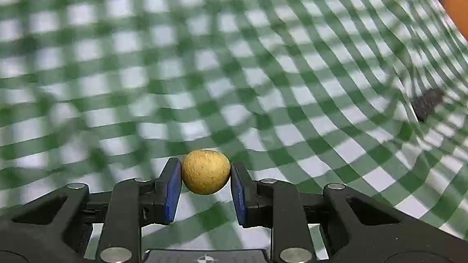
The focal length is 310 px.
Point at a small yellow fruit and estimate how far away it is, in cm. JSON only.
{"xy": [205, 169], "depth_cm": 13.2}
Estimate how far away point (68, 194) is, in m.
0.084
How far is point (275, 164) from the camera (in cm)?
33.3
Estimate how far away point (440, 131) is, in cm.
38.3
